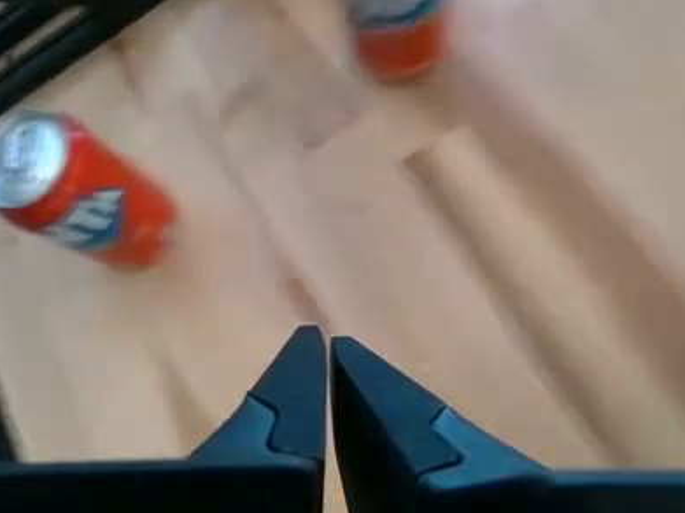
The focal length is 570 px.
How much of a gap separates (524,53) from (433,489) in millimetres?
358

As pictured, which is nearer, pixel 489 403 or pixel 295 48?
pixel 489 403

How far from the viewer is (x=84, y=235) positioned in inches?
11.64

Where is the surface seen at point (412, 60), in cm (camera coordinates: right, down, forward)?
(4.1, -11.9, 34.8)

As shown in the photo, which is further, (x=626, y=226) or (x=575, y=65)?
(x=575, y=65)

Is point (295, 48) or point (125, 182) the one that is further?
point (295, 48)

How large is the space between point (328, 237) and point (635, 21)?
0.737 feet

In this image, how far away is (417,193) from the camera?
0.357m

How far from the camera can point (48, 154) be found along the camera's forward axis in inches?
10.45

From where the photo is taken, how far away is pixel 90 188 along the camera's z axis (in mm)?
279

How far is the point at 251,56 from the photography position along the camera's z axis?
1.313 feet

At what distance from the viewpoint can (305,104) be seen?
0.384m

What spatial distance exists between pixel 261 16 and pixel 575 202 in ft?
0.814

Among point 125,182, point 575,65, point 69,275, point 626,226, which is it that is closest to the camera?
point 125,182

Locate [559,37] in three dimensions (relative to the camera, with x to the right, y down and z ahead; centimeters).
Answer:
(13.3, -13.5, 36.3)

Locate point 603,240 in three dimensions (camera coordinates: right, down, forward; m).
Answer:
(0.144, -0.009, 0.331)

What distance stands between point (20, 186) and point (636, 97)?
343 millimetres

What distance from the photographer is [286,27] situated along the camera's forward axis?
0.400m

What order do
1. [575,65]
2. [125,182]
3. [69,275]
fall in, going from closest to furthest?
[125,182] < [575,65] < [69,275]

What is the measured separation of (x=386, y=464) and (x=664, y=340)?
0.967ft

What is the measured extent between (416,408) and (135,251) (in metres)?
0.304

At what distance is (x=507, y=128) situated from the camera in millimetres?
356

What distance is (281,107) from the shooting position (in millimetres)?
387
